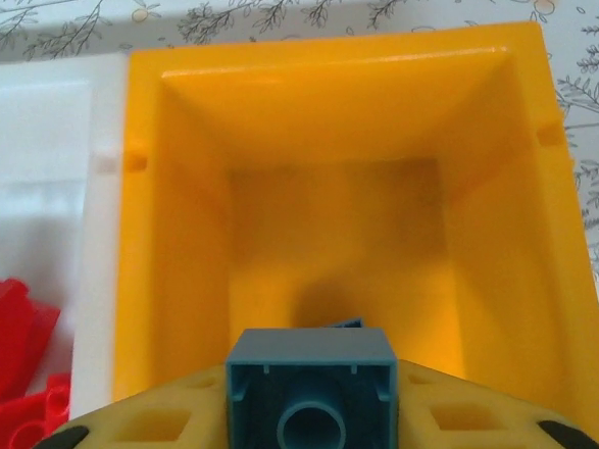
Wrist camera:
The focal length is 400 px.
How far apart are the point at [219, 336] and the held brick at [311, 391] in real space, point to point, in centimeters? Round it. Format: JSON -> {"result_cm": 9}
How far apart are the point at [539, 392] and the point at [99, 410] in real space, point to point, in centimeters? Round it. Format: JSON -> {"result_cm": 11}
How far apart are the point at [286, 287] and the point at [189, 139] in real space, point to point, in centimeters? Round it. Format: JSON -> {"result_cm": 8}
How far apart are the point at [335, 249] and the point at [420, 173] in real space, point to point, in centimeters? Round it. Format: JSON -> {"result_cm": 5}
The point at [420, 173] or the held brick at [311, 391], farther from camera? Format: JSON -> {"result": "point at [420, 173]"}
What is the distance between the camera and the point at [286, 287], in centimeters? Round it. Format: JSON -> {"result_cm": 18}
